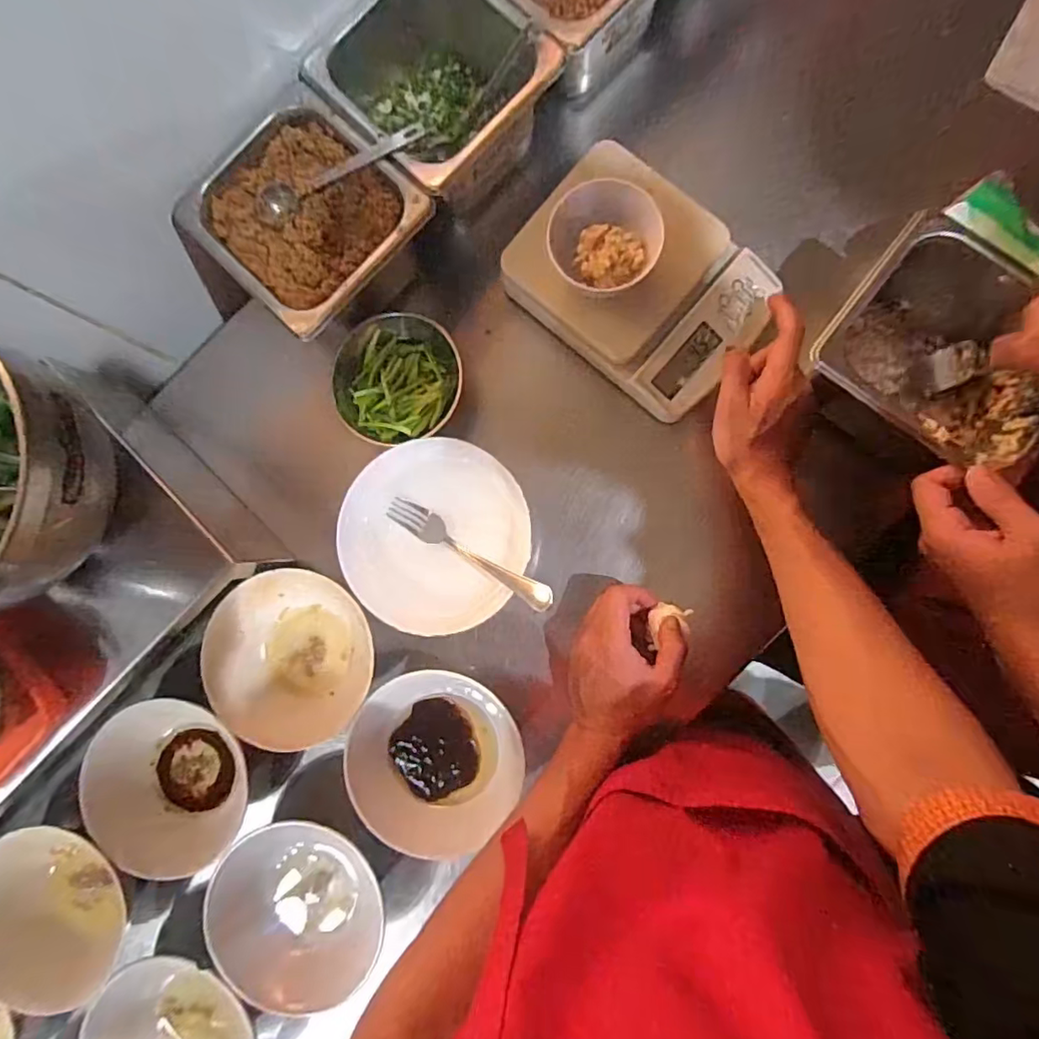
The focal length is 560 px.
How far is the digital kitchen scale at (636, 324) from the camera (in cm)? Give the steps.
Edge pixels: (559, 184), (752, 345)
Actual span ≈ 22.5 cm
Span in the image = sqrt((752 - 559)^2 + (345 - 184)^2) = 251 px
Depth = focal length * actual span / span in the image = 560 * 22.5 / 251 = 50.2 cm
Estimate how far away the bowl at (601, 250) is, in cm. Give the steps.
Edge pixels: (545, 236), (664, 236)
Actual span ≈ 10.1 cm
Span in the image = 664 - 545 = 119 px
Depth = focal length * actual span / span in the image = 560 * 10.1 / 119 = 47.5 cm
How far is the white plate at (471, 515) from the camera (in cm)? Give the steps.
Edge pixels: (434, 436), (434, 636)
Actual span ≈ 18.0 cm
Span in the image = 636 - 436 = 200 px
Depth = focal length * actual span / span in the image = 560 * 18.0 / 200 = 50.4 cm
